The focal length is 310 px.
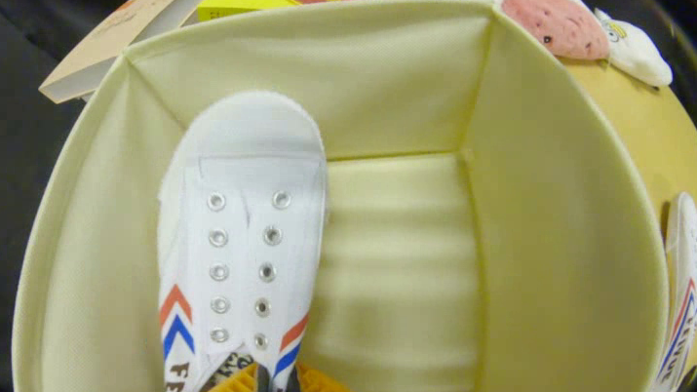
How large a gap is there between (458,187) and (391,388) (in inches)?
7.01

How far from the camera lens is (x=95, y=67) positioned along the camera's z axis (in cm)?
19.7

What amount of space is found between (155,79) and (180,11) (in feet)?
0.72

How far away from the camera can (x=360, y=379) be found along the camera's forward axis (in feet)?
0.57

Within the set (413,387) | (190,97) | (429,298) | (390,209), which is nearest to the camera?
(190,97)

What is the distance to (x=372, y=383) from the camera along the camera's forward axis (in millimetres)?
171

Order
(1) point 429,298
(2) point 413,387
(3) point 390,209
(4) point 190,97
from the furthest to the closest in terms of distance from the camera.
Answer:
(3) point 390,209 → (1) point 429,298 → (2) point 413,387 → (4) point 190,97

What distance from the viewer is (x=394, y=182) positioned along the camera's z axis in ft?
0.83

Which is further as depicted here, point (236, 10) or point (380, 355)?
point (236, 10)

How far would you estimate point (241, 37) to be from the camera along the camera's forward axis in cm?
11.3

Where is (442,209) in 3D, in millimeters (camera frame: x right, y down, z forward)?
(74, 10, 238)

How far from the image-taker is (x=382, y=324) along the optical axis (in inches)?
7.66

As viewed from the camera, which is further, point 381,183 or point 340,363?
point 381,183

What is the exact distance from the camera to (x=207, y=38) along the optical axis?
109 mm

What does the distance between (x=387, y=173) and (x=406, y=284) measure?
0.10 meters

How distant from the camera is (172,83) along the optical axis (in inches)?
5.16

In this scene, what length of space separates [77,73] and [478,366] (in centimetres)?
45.0

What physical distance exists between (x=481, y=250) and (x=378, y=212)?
8.5 centimetres

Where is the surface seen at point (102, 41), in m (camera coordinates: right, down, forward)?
(-0.246, -0.210, 0.220)

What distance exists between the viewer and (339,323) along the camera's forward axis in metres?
0.20

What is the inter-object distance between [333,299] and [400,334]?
0.180ft

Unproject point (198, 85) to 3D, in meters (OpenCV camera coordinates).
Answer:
(-0.072, -0.067, 0.137)

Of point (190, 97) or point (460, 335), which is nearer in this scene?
point (190, 97)
